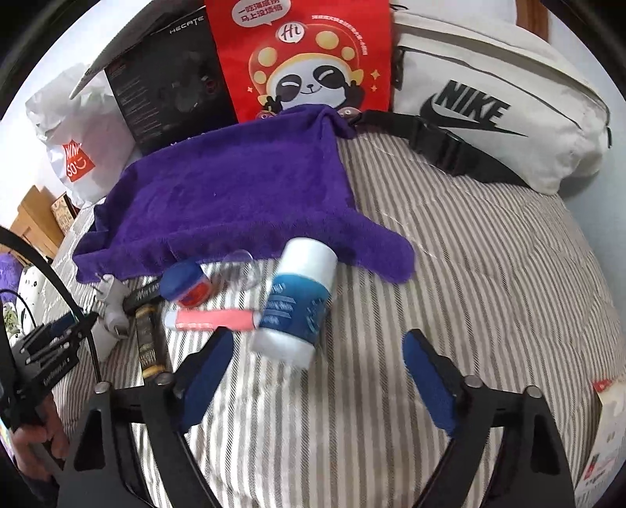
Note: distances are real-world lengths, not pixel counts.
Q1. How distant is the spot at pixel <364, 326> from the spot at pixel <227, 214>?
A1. I get 0.164 metres.

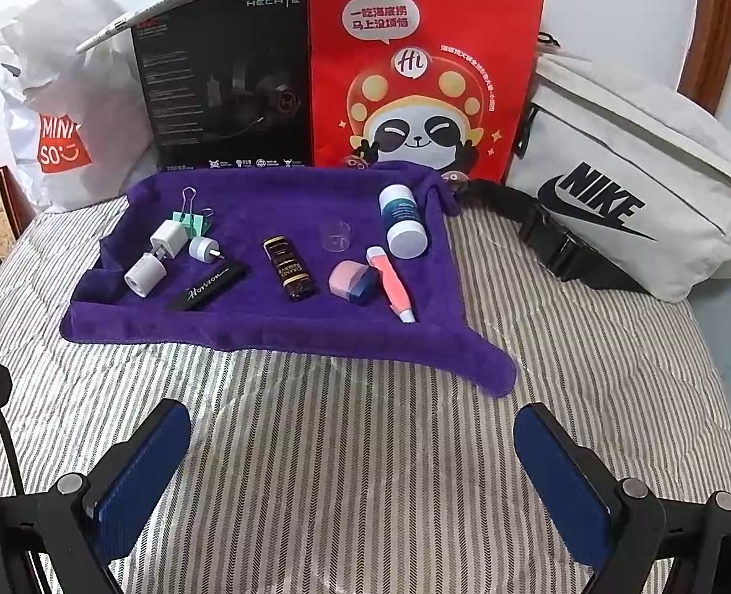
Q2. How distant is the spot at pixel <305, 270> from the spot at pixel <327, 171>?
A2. I get 0.129 metres.

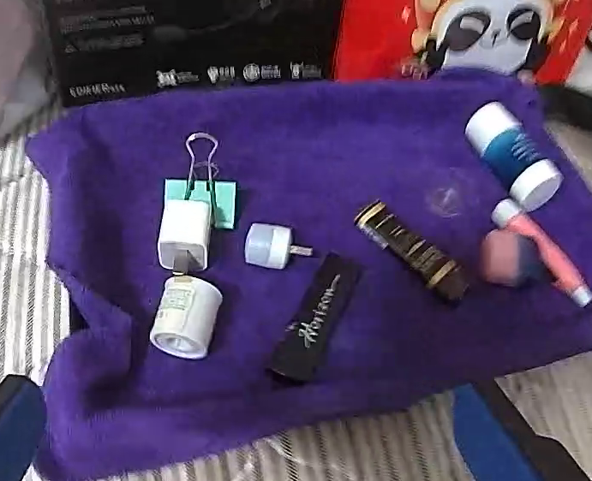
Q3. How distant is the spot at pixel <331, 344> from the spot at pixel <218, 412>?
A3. I get 0.080 metres.

